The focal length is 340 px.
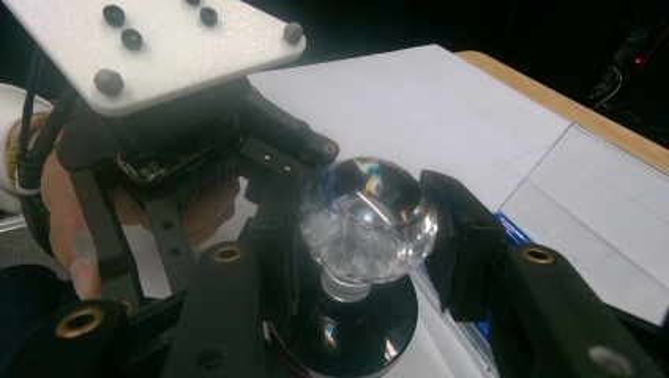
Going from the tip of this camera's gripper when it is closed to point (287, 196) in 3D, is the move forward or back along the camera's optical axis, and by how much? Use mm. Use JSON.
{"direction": "back", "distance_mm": 24}

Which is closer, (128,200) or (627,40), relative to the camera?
(128,200)

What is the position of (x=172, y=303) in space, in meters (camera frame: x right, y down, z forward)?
(-0.032, 0.022, 0.067)

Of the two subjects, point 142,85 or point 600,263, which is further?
point 600,263

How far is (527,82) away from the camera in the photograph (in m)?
0.52

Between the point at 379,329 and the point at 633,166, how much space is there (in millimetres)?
399

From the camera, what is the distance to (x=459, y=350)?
0.679 ft

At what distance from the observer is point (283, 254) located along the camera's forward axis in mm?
75

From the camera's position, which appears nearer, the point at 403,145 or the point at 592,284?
the point at 592,284

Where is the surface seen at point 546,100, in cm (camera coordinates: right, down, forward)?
(30.1, -12.6, 48.2)

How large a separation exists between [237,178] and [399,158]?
0.21 m

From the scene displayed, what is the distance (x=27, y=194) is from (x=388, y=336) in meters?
0.18

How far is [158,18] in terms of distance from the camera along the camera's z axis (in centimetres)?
8.9

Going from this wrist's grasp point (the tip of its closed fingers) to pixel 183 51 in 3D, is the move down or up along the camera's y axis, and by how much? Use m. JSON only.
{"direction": "up", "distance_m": 0.042}

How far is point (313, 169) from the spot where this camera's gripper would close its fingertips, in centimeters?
5.3

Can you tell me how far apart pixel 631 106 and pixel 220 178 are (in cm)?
209.9

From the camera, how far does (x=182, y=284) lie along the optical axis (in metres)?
0.11

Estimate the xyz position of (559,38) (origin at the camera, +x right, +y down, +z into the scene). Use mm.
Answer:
(825, -551, 1244)

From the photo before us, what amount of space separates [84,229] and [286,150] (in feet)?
0.27

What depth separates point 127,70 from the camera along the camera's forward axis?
8.2cm

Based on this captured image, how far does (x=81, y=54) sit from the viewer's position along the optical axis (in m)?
0.08

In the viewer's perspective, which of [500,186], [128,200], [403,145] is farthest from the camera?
[403,145]

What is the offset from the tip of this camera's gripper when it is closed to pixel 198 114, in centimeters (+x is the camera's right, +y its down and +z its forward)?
(-6.0, -3.4, 1.5)

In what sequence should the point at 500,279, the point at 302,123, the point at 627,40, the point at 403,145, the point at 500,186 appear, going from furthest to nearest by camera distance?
the point at 627,40 → the point at 403,145 → the point at 500,186 → the point at 302,123 → the point at 500,279

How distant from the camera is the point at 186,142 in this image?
0.426 ft

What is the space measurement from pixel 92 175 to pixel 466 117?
1.259ft

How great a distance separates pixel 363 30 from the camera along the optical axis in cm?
116.7
